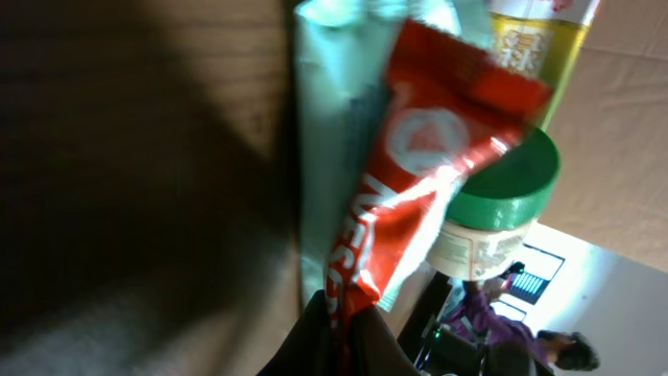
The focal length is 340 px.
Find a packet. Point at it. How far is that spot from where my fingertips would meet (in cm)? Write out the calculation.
Where the fingertips would meet: pixel (333, 308), depth ≈ 9.5 cm
Packet: pixel (464, 104), depth ≈ 7.2 cm
Ahead = object depth - fingertip depth = 7.2 - 9.5 = -2.3 cm
Right of the fingertips ≈ 2.8 cm
Down from the fingertips ≈ -5.2 cm
Total distance = √(ahead² + right² + down²) = √((-2.3)² + 2.8² + (-5.2)²) = 6.3 cm
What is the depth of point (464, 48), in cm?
7.0
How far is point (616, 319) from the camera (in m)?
2.542
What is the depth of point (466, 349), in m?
0.433
